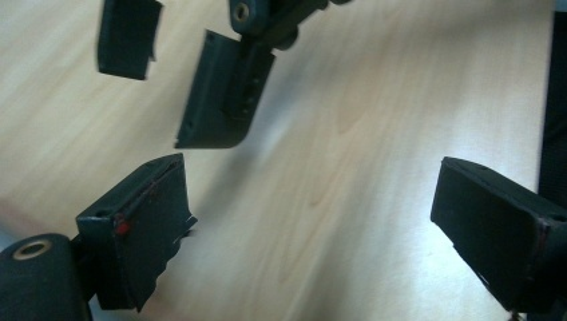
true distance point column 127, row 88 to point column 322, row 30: 18 cm.
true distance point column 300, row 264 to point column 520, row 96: 20 cm.
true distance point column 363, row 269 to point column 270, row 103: 14 cm.
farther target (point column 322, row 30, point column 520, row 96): Point column 322, row 30.
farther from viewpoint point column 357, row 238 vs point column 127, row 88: Point column 127, row 88.
